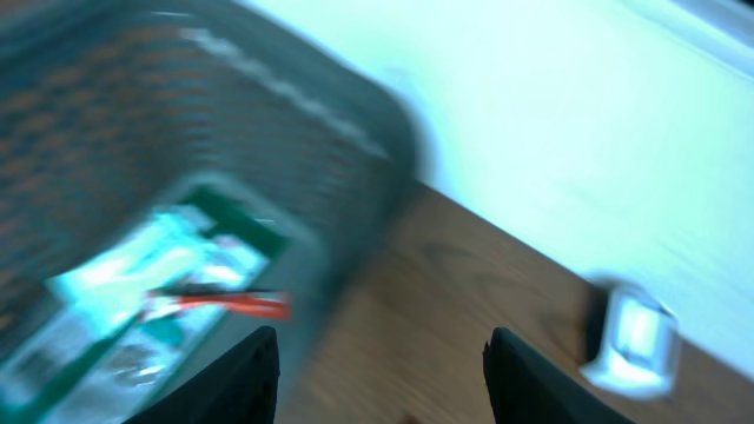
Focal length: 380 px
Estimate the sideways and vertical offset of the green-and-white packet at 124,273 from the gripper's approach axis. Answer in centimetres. Left: 28.5 cm; down: 17.5 cm
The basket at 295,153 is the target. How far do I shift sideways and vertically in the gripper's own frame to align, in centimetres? Left: 8.9 cm; down: 5.0 cm
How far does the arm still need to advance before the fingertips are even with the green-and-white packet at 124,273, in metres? 0.278 m
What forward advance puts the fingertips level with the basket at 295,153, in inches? 12.6 in
